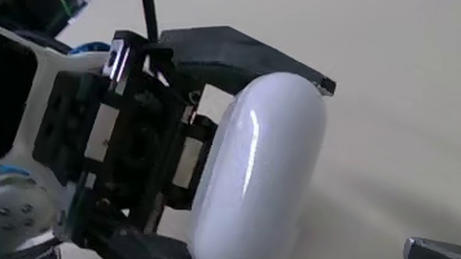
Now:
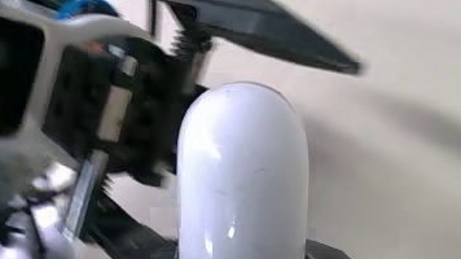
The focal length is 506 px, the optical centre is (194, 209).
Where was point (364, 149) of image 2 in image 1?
[331, 189]
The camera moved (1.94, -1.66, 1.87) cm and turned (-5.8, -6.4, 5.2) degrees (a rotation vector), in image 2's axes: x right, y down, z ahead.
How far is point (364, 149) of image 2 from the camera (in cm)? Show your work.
Match in image 1: (331, 189)
Lens distortion: small
With the camera's turn undone = (331, 189) rotated by (5.8, 6.4, -5.2) degrees = (391, 120)
Parallax in y = 120 - 149 = -29 px
Pixels from centre = 120 - 209 = -89 px
Depth = (focal length * move down - pixels from centre * move ahead) / parallax = (506 * (-1.66) - (-89) * 1.87) / (-29) = (-839.96 - (-166.43)) / (-29) = -673.53 / (-29) = 23.2 cm
